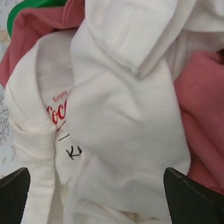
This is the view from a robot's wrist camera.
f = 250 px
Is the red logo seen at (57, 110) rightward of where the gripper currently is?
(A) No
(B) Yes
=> (A)
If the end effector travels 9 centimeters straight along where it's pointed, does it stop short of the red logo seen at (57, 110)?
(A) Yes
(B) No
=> (B)
